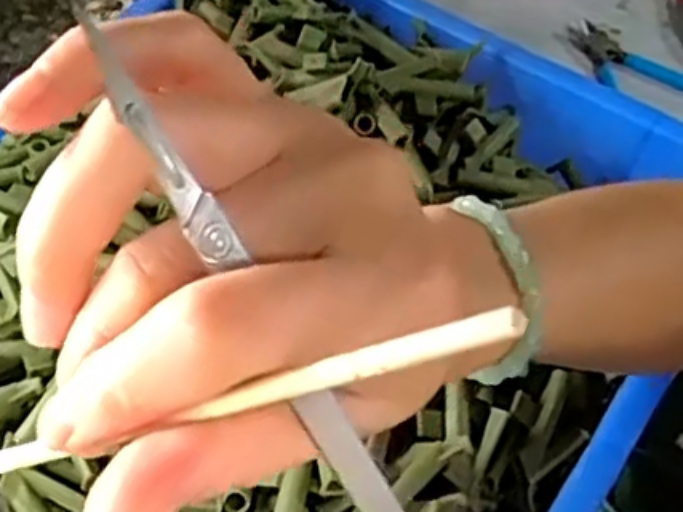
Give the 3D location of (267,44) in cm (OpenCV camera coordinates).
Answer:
(-4.1, -11.7, 51.0)

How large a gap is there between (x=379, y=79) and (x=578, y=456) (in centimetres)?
24.1

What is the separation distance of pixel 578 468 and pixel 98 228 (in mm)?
283

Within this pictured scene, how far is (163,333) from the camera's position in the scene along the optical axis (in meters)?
0.16

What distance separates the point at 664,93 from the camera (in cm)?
67.0

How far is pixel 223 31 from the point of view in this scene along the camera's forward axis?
21.24 inches

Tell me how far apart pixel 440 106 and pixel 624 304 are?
0.24 m

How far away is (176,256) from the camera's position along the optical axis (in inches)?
6.84

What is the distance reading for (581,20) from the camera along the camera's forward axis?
0.71 metres

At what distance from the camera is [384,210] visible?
0.19 metres

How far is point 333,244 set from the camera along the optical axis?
18.0cm

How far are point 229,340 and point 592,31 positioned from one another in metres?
0.61

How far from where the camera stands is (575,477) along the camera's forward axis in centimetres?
39.6

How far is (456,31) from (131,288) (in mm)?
448

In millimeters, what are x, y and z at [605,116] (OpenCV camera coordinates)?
(155, -82, 544)

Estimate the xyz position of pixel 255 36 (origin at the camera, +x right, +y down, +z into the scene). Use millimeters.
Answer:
(-50, -127, 535)

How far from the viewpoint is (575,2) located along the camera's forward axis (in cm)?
72.6

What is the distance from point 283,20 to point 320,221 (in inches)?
14.85
